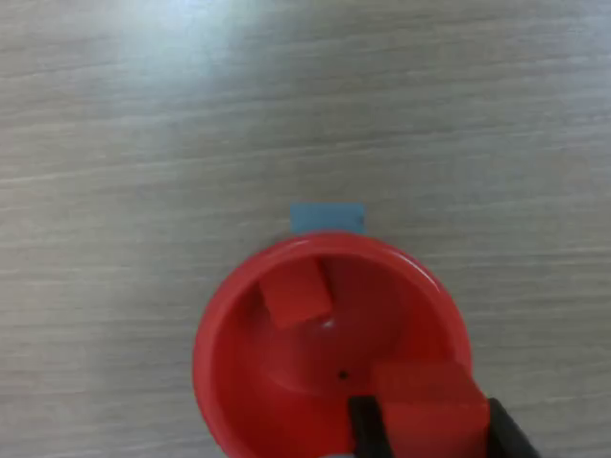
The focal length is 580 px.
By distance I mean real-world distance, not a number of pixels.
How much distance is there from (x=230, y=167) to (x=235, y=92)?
3.3 cm

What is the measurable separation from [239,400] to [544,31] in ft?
0.658

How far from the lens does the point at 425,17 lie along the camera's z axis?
256 mm

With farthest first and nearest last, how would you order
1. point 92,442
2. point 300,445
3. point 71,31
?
1. point 92,442
2. point 71,31
3. point 300,445

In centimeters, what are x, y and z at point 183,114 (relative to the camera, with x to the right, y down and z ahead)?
(-5.4, -5.1, 26.1)

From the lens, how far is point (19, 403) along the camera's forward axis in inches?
11.05

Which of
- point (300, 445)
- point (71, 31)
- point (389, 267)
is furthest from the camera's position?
point (71, 31)

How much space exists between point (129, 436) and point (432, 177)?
7.43 inches

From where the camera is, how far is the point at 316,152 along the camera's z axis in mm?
264

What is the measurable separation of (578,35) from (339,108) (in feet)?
0.352

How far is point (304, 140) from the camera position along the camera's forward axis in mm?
263

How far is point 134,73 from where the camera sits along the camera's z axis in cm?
25.8

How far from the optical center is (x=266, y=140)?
26.3 cm

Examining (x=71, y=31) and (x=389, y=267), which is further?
(x=71, y=31)

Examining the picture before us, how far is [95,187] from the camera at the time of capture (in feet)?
0.873

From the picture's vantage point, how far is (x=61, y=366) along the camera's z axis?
278 mm

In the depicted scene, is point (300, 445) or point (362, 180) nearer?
point (300, 445)

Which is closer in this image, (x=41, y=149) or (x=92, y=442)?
(x=41, y=149)

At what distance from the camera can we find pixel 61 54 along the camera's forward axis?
0.842 feet

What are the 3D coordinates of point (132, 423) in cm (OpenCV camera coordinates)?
(-8.3, 9.3, 28.2)

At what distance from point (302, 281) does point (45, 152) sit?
129 millimetres

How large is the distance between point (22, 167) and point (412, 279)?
0.181 metres

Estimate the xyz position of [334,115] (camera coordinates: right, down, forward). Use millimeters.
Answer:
(13, -51, 262)
